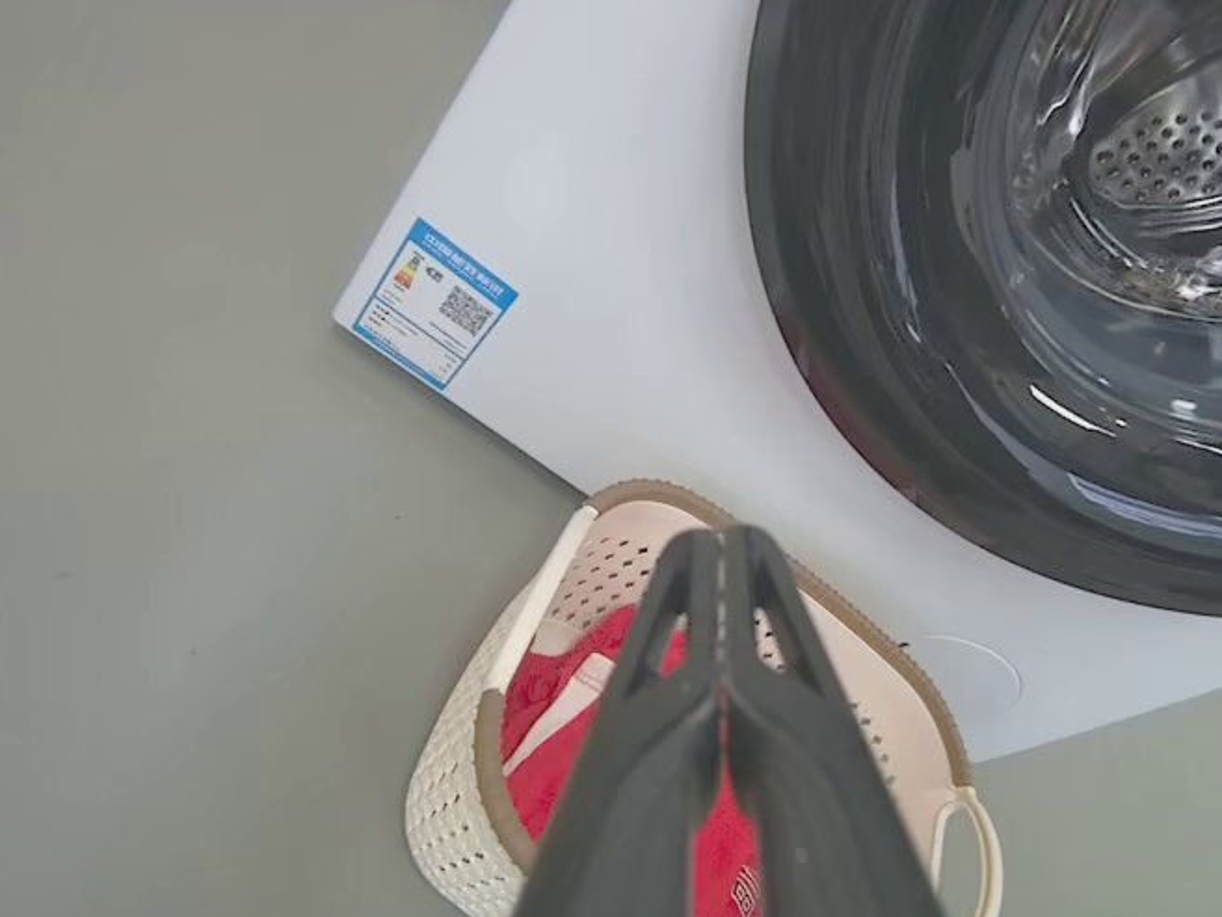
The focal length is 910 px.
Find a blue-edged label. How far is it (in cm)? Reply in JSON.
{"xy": [434, 304], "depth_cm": 54.6}
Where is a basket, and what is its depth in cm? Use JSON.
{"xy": [467, 839], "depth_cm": 40.0}
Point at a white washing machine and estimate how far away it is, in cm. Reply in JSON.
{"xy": [1187, 192], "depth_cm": 42.4}
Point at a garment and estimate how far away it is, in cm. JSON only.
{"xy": [551, 672], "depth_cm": 52.8}
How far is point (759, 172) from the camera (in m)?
0.410
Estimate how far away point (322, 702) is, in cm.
48.3
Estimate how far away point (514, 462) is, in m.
0.634
